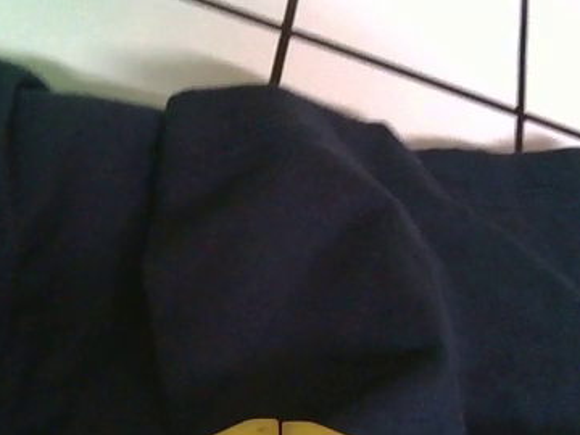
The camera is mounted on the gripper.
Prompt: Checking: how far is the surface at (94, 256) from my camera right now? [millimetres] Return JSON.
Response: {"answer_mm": 169}

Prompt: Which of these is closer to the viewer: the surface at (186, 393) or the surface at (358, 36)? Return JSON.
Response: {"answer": "surface at (186, 393)"}

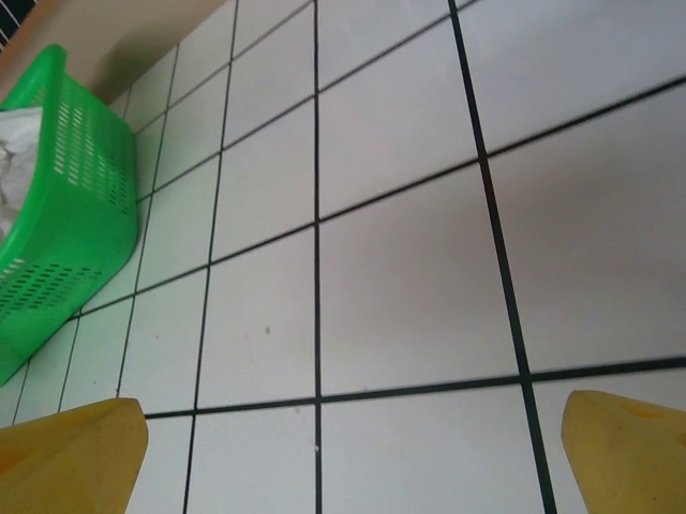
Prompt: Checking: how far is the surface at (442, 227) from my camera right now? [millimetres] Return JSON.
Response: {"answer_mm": 198}

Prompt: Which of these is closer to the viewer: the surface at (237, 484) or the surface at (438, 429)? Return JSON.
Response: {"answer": "surface at (438, 429)"}

